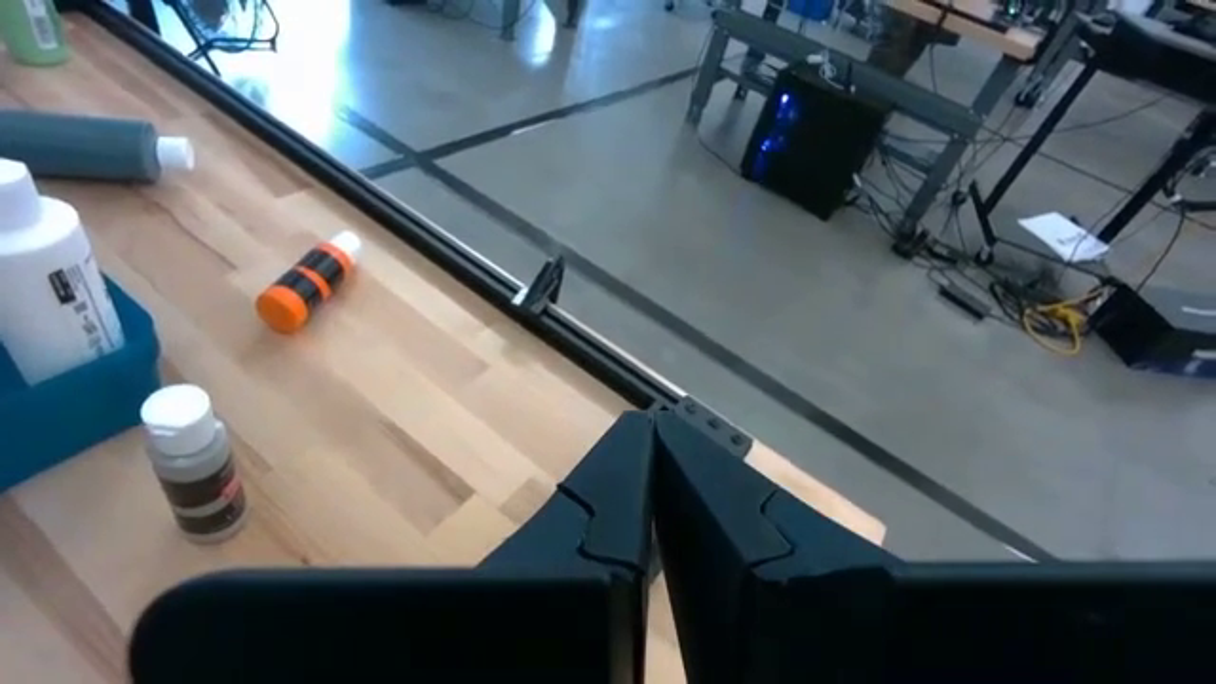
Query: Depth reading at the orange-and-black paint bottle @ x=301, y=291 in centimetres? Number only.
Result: 44.7
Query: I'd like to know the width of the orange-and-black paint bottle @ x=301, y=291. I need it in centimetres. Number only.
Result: 3.2
